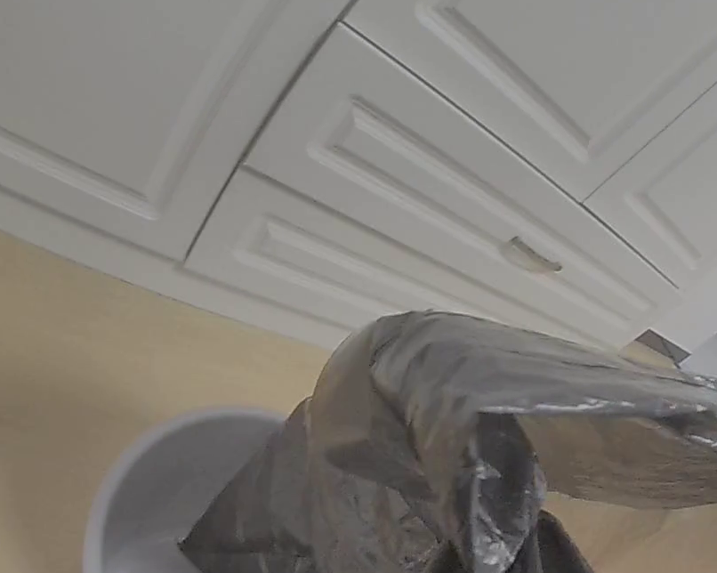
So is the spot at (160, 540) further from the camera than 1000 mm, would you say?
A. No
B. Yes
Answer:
A
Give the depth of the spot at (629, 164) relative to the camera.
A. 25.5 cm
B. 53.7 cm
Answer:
B
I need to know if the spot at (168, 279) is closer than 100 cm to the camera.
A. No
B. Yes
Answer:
B
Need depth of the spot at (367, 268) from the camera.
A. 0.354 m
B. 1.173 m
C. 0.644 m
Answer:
C
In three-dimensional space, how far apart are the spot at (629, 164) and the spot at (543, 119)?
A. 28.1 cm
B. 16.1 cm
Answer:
B
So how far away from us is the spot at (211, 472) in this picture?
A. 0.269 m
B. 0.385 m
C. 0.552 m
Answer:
B
